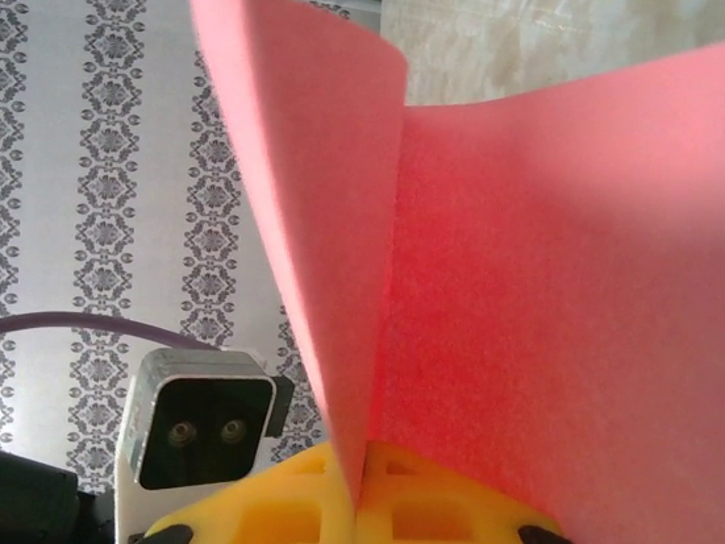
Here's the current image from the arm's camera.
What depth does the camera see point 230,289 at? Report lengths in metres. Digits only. 0.704
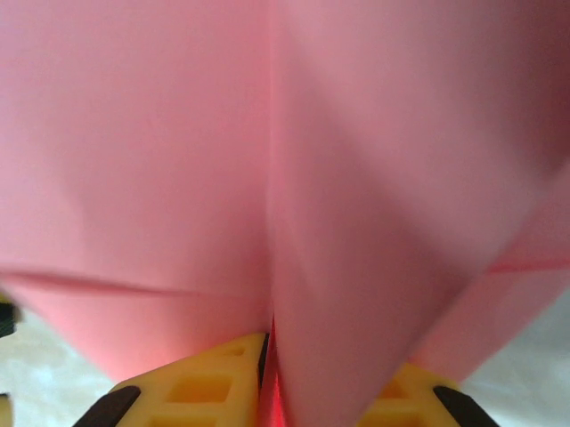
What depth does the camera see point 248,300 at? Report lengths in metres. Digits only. 0.094
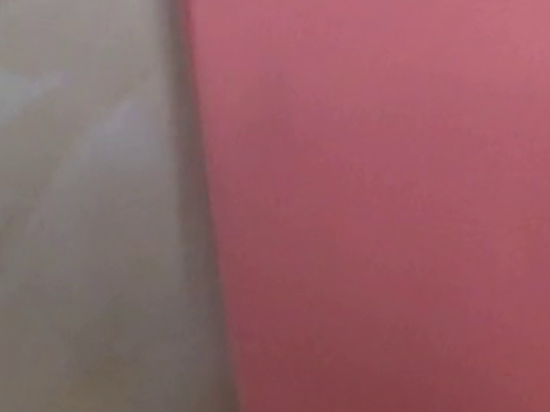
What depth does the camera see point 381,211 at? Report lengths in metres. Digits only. 0.094
